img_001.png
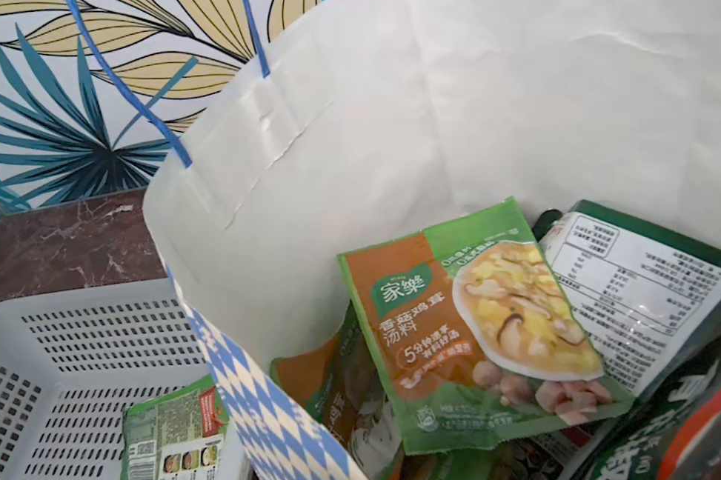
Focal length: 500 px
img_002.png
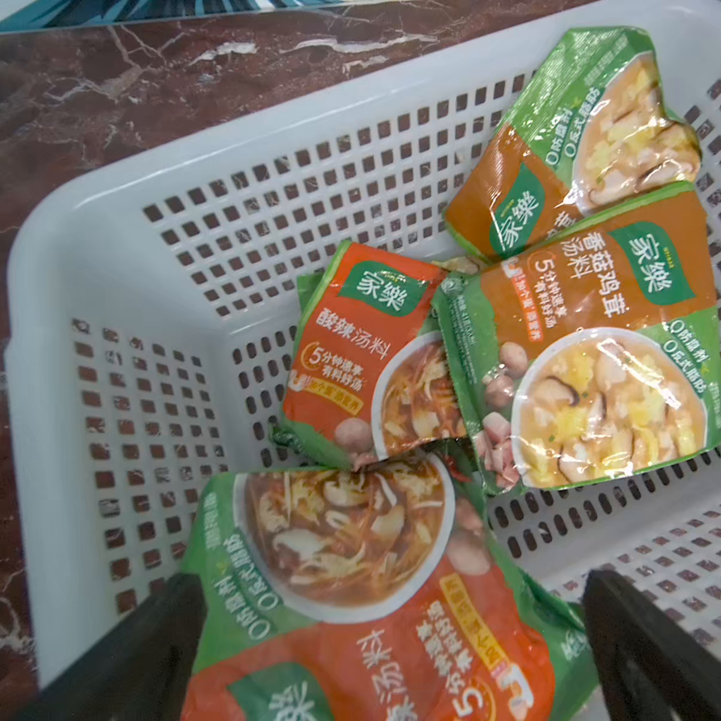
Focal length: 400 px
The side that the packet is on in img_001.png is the right.
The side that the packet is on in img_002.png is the right.
